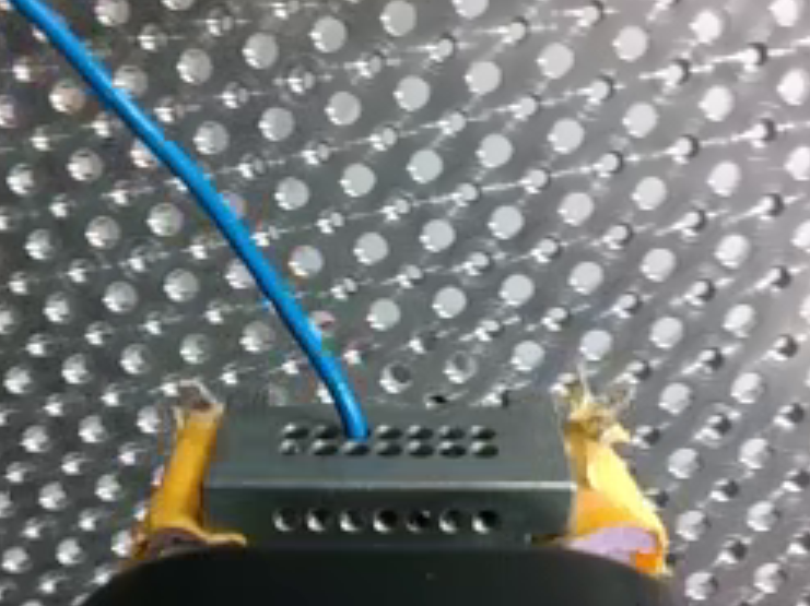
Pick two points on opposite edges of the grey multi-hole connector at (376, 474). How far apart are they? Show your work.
Real span ≈ 4.3 cm
Edge pixels: (203, 481), (567, 468)
Span in pixels = √((567 − 203)² + (481 − 468)²) = 364 px
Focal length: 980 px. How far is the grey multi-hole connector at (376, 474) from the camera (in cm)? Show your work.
Distance = focal length × real span ÷ span in pixels = 980 × 4.3 ÷ 364 = 11.6 cm
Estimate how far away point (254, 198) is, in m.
0.287
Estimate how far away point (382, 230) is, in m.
0.284
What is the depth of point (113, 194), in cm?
29.4
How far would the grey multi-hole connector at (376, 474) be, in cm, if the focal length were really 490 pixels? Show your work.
Distance = focal length × real span ÷ span in pixels = 490 × 4.3 ÷ 364 = 5.8 cm
